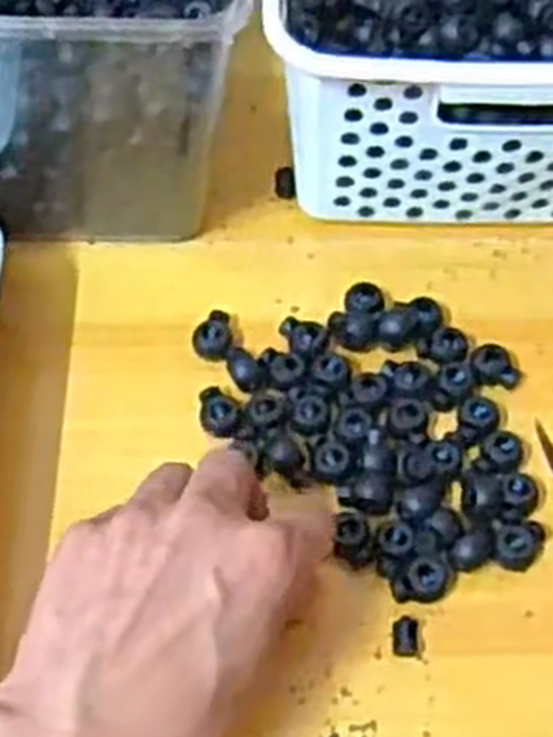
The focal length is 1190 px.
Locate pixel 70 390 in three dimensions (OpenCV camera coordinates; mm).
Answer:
(-88, 10, 510)

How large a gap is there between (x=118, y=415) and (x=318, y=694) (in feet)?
0.47

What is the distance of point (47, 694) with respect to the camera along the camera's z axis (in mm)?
349

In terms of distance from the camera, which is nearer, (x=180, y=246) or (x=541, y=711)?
(x=541, y=711)

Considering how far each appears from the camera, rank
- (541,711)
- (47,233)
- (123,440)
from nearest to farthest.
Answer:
(541,711), (123,440), (47,233)

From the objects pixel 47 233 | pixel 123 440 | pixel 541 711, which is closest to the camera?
pixel 541 711

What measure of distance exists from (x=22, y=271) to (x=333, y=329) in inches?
5.74

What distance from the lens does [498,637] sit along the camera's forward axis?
453 mm

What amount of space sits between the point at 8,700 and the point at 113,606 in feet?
0.14

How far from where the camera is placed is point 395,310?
0.52m

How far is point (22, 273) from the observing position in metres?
0.54

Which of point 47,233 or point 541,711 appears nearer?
point 541,711

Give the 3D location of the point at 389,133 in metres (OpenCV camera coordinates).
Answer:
(0.047, -0.097, 0.495)

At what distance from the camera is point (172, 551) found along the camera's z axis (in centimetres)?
37.6

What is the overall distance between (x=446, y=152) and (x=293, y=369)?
112 mm

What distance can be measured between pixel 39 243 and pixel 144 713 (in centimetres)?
26.4

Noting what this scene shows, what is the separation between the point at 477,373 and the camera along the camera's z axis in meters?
0.50

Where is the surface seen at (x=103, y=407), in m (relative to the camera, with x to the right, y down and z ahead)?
(-0.073, 0.017, 0.503)

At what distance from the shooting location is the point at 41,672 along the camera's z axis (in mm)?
357

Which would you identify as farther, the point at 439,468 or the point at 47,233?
the point at 47,233

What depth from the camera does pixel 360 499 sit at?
1.545 feet

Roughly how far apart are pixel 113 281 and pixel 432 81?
0.17m

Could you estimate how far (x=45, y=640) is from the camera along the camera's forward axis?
366mm
